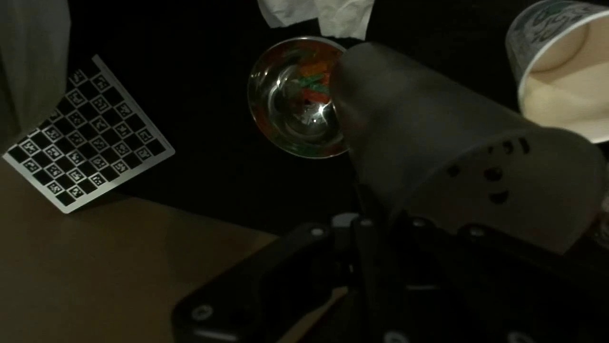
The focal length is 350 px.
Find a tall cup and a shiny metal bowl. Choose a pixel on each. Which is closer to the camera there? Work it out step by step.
Tall cup: pixel (561, 106), depth: about 27.6 cm
Shiny metal bowl: pixel (297, 123), depth: about 35.6 cm
Compare the depths: 27.6 < 35.6
Answer: tall cup
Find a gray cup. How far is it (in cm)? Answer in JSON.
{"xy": [428, 130], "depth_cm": 13.5}
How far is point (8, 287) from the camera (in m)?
0.42
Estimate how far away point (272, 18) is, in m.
0.35
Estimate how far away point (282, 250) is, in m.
0.11
